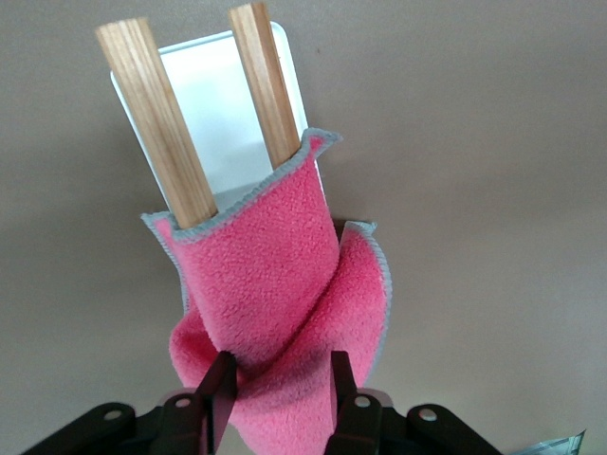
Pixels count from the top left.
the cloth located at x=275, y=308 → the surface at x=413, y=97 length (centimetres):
19.5
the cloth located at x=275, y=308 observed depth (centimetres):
14.7
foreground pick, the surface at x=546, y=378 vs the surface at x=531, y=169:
surface at x=531, y=169
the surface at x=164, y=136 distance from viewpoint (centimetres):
11.3
